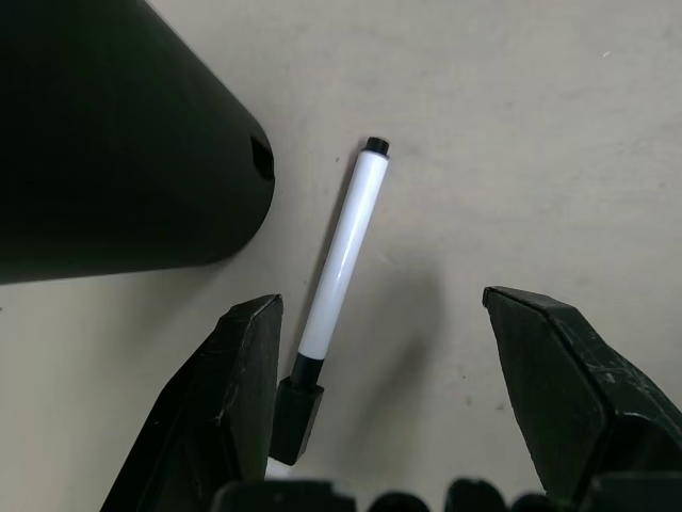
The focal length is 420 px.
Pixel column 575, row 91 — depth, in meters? 0.122
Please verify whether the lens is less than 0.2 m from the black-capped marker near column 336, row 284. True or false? true
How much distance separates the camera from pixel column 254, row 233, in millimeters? 137
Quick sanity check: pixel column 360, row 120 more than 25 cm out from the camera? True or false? false
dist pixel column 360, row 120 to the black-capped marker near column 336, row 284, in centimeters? 5.3
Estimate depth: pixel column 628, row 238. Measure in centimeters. 11.8
